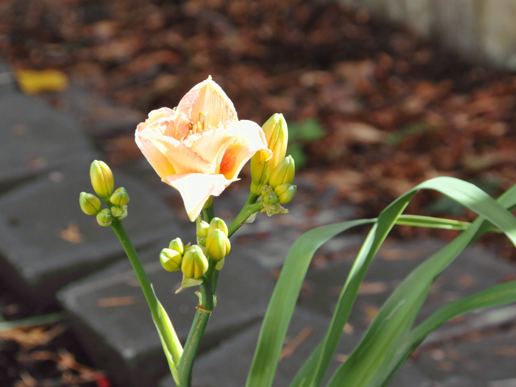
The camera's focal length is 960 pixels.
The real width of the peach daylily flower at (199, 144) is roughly 76 mm.
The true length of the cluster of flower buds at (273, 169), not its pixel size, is 75 mm.
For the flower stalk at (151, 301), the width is 8 mm.
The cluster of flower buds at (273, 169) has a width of 32 mm.
